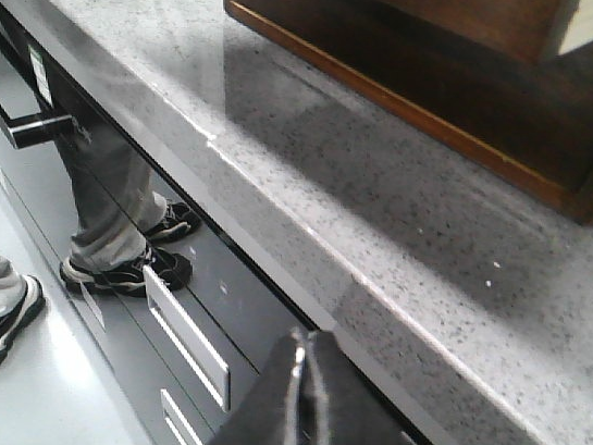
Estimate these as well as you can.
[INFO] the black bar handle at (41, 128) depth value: 72.8 centimetres.
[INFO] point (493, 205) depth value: 29.1 centimetres.
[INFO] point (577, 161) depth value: 26.9 centimetres.
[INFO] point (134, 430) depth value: 106.7 centimetres.
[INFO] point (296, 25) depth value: 40.9 centimetres.
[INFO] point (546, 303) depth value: 23.8 centimetres.
